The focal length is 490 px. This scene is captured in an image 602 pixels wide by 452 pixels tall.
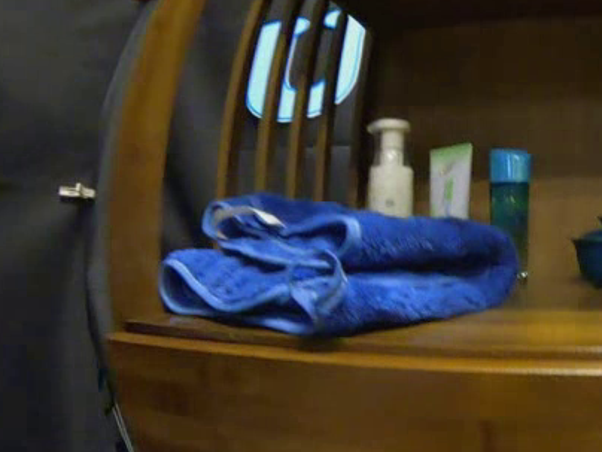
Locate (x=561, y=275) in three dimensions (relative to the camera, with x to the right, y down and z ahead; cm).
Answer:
(27.0, 5.7, 45.5)

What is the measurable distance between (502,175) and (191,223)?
2.824 ft

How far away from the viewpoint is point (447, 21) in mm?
560

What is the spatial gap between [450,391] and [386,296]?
65 mm

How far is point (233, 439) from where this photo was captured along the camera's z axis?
0.751 ft

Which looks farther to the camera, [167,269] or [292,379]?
[167,269]

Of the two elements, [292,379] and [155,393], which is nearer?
[292,379]

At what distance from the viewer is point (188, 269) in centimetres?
30.2

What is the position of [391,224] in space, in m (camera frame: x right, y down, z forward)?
(0.047, -0.001, 0.251)

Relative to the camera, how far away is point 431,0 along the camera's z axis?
0.512 m

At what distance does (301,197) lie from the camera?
0.500m

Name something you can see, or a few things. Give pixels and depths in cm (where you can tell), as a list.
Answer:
- pump bottle [389, 170]: 46.9 cm
- folded blue towel [336, 261]
- teal bottle [510, 196]: 40.5 cm
- small carton [450, 181]: 44.1 cm

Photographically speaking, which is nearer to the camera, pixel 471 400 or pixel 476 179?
pixel 471 400

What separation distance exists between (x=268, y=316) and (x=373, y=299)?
0.055 meters

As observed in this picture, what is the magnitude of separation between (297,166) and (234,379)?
28.5 cm

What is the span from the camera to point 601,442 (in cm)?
13.8

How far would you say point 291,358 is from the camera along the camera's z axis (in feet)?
0.686

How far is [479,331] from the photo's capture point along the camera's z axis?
0.211m
